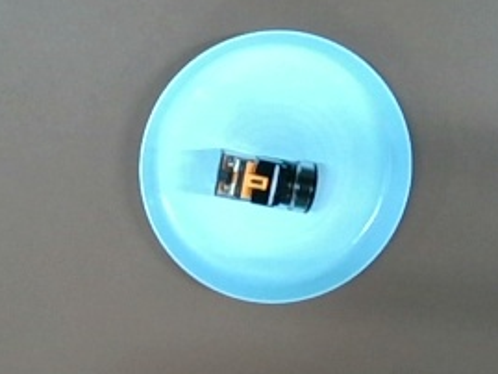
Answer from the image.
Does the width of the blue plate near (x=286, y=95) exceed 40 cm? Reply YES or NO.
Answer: NO
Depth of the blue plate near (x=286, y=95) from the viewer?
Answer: I'd say 19.3 in.
